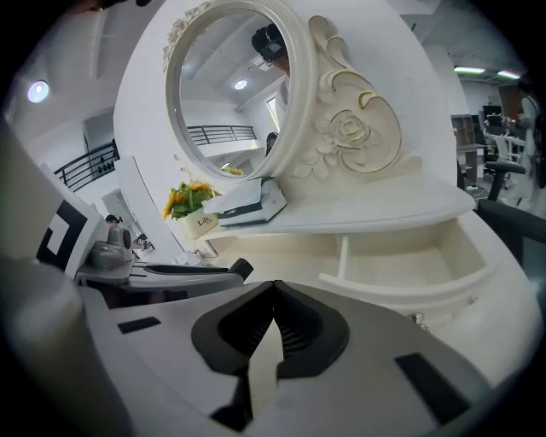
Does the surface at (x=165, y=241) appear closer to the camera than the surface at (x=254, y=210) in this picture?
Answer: no
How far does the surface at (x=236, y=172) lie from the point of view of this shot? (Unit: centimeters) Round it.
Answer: approximately 54 centimeters
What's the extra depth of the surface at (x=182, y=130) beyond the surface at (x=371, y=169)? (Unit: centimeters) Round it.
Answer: approximately 19 centimeters
